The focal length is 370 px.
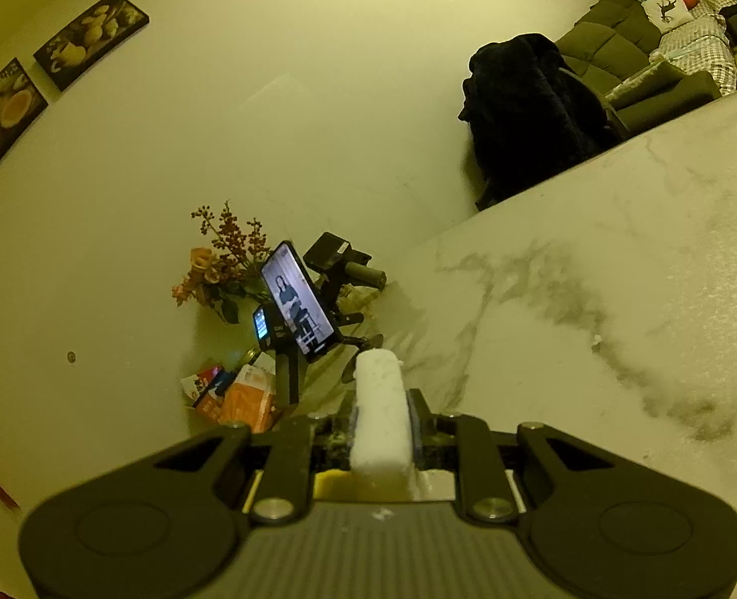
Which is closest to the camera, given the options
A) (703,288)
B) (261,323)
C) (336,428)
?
(336,428)

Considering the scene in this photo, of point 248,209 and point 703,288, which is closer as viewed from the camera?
point 703,288

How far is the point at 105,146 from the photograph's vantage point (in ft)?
2.571

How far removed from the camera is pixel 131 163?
809mm

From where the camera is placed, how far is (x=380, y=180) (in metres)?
1.025

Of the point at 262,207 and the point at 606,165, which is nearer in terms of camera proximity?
the point at 606,165

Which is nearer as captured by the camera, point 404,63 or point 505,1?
point 404,63

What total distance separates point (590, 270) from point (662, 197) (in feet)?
0.263

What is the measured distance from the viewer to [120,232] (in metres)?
0.794

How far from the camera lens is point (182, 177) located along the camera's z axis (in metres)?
0.856

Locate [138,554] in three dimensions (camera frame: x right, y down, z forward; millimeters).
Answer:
(-35, 37, 38)

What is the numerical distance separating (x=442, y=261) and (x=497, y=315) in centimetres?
23.1

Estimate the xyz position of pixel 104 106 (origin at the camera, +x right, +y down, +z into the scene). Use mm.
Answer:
(-778, -565, 780)

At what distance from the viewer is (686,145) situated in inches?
7.68

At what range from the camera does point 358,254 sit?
769mm

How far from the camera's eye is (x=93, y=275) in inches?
30.08

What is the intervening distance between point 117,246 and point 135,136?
31.2 centimetres

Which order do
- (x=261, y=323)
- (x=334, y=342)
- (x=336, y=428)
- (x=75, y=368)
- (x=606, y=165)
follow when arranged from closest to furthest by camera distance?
1. (x=336, y=428)
2. (x=606, y=165)
3. (x=334, y=342)
4. (x=261, y=323)
5. (x=75, y=368)

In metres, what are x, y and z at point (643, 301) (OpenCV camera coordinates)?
(0.148, 0.000, 0.164)

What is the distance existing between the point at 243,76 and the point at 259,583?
1.180 metres

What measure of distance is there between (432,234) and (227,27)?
95.3 cm

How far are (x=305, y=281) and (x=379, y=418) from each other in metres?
0.374

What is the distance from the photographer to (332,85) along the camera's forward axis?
3.292 feet
